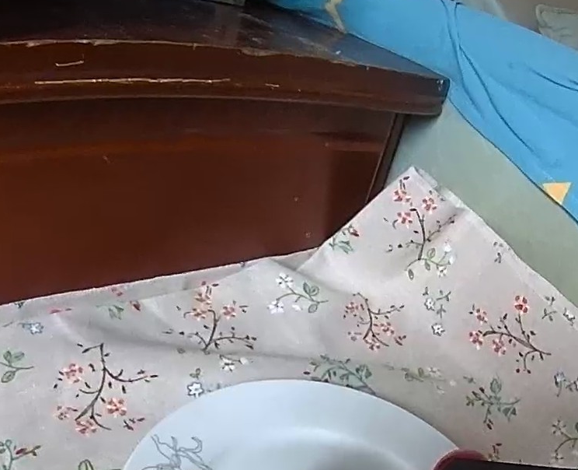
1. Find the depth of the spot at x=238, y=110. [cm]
I'd estimate 33.2 centimetres.
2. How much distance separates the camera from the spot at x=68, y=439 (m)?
Estimated at 0.253 metres.
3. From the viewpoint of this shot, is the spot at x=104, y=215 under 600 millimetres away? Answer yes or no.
Yes
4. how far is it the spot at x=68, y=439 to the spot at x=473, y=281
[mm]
The distance is about 278 millimetres.
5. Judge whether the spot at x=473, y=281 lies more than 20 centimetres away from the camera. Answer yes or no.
Yes
